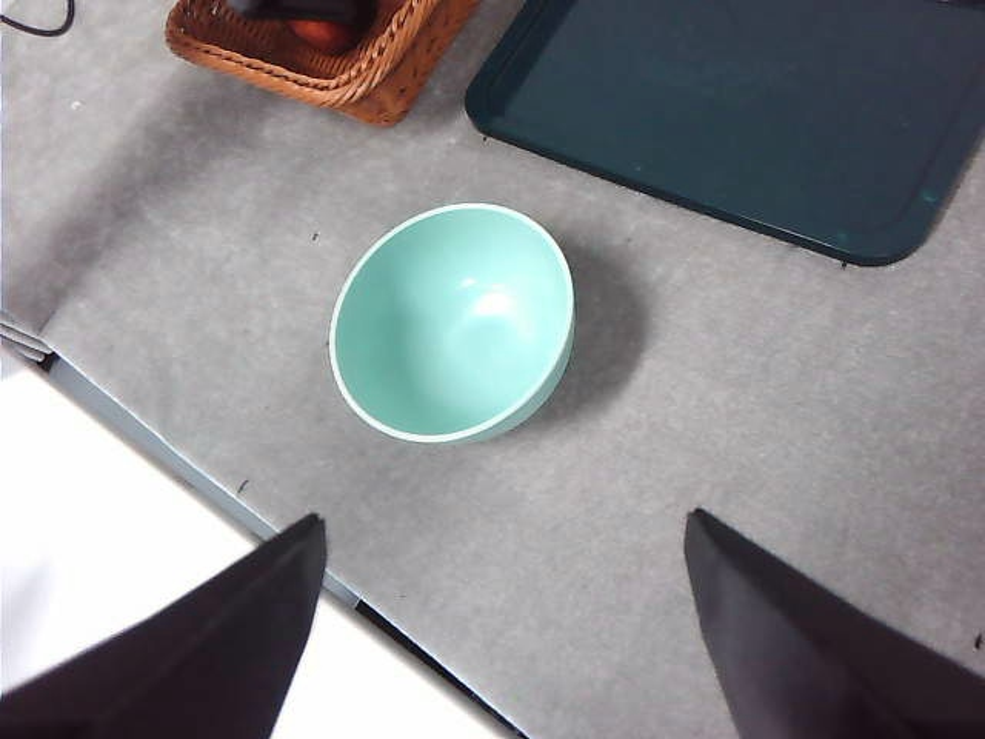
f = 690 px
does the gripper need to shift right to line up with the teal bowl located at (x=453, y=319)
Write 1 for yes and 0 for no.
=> 0
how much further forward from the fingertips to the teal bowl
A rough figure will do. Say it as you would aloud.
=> Two hundred fifty millimetres.
